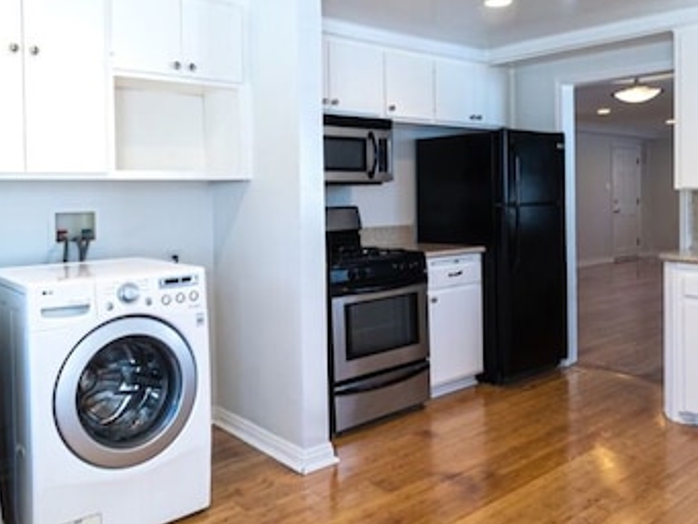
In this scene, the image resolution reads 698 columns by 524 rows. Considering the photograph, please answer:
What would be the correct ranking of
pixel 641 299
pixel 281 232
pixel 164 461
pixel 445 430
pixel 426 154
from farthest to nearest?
pixel 641 299
pixel 426 154
pixel 445 430
pixel 281 232
pixel 164 461

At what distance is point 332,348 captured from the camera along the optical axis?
3.29 m

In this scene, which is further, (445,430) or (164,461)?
(445,430)

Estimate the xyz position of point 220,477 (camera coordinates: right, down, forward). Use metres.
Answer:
(-0.60, 0.98, 2.94)

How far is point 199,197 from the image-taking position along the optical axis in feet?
11.2

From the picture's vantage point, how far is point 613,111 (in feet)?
25.9

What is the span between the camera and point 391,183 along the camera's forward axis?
4441 mm

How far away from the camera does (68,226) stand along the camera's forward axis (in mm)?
2929

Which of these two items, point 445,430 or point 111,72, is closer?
point 111,72

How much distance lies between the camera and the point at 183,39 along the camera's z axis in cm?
284

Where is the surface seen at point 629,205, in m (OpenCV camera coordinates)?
(4.54, -0.96, 10.56)

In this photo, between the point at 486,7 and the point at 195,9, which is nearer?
the point at 195,9

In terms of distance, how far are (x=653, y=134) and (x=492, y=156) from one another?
7.89 metres

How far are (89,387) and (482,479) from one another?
1.73 m

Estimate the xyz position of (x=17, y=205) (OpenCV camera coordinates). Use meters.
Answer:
(-1.53, -0.26, 2.79)

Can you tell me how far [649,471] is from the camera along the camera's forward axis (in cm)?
302

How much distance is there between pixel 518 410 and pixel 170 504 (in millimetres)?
2140

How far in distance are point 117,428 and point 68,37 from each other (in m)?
1.60

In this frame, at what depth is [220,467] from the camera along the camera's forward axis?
304cm

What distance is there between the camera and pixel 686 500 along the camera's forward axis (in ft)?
9.04

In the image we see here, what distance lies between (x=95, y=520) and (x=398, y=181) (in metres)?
2.94

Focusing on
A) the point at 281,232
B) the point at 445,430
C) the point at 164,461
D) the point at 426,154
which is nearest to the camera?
the point at 164,461

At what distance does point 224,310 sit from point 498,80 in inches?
108
